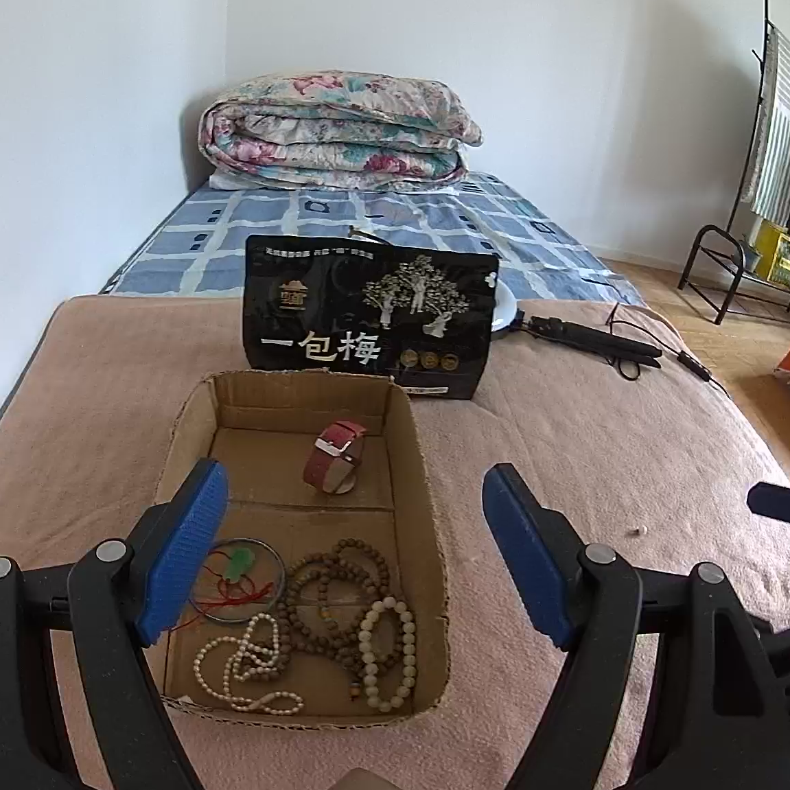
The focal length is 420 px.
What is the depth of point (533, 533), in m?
0.081
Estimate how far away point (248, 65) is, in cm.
119.7
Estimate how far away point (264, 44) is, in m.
1.156
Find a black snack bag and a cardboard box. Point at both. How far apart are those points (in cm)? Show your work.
Black snack bag: at (370, 329), depth: about 39.3 cm
Cardboard box: at (416, 473), depth: about 28.4 cm
Gap across the image: about 11.0 cm
Depth gap = 39.3 - 28.4 = 10.9 cm
Distance = sqrt(gap across the image^2 + depth gap^2) = sqrt(11.0^2 + 10.9^2) = 15.5 cm
